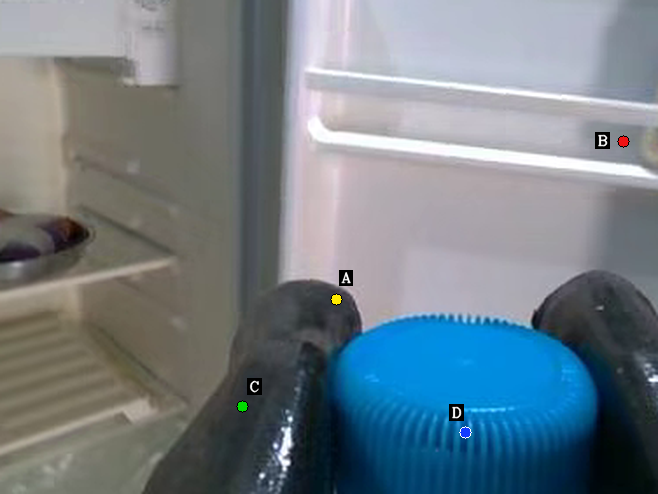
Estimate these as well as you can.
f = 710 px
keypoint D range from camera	6.5 centimetres.
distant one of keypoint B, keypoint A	Keypoint B.
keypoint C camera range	6.6 centimetres.
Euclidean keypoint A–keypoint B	48.4 centimetres.
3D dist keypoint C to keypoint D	2.1 centimetres.
